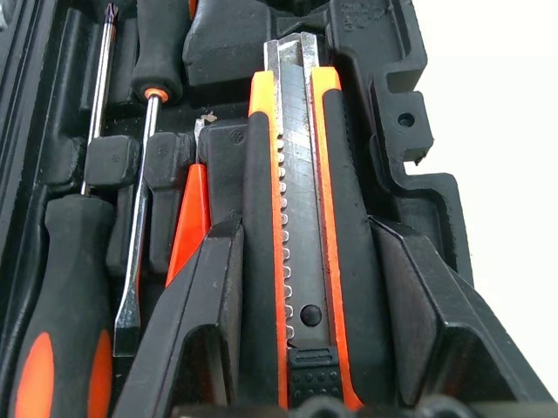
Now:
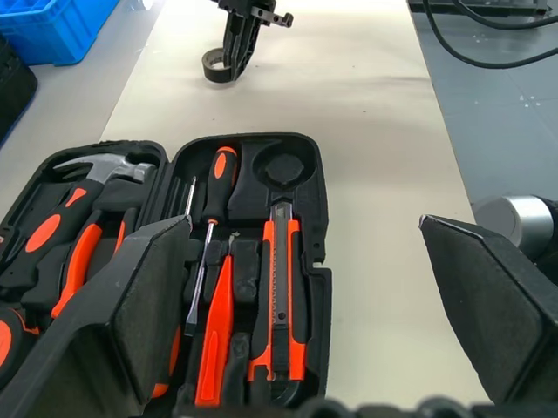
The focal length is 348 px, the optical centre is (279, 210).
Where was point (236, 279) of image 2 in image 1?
[218, 214]
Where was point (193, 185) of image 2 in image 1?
[108, 25]
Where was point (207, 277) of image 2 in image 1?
[153, 216]
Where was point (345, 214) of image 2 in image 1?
[437, 56]
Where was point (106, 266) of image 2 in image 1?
on the gripper
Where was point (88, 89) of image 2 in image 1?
out of view
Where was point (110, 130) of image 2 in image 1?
out of view
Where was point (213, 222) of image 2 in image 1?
[156, 95]
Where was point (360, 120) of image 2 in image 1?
out of view
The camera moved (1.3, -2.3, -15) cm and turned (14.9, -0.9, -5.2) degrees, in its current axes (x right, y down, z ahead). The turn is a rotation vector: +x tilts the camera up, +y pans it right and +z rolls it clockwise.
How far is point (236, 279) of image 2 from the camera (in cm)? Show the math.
In image 1: (218, 214)
Lens distortion: small
With the camera's turn undone = (218, 214) rotated by (-14.9, 0.9, 5.2) degrees = (217, 301)
Shift in y = 301 - 279 = 22 px
Pixels from centre = 301 - 210 = 91 px
Depth = (focal length × move down - pixels from centre × move ahead) / shift = (348 × (-2.3) - 91 × (-15)) / 22 = (-800.4 - (-1365)) / 22 = 564.6 / 22 = 25.7 cm
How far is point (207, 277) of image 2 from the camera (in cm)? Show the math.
In image 1: (153, 216)
Lens distortion: small
With the camera's turn undone = (153, 216) rotated by (-14.9, 0.9, 5.2) degrees = (151, 297)
Shift in x = 151 - 207 = -56 px
Pixels from centre = 151 - 279 = -128 px
Depth = (focal length × move right - pixels from centre × move ahead) / shift = (348 × 1.3 - (-128) × (-15)) / (-56) = (452.4 - 1920) / (-56) = -1467.6 / (-56) = 26.2 cm
